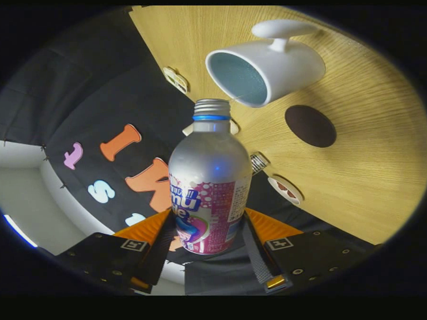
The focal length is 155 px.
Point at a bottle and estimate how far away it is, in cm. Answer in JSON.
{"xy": [210, 179], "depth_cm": 9.3}
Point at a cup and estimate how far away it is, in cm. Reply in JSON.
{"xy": [275, 65], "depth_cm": 7.0}
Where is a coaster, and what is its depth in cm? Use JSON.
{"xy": [310, 125], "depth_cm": 17.1}
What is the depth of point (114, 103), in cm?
64.2
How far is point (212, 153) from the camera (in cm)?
9.5
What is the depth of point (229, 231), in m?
0.114
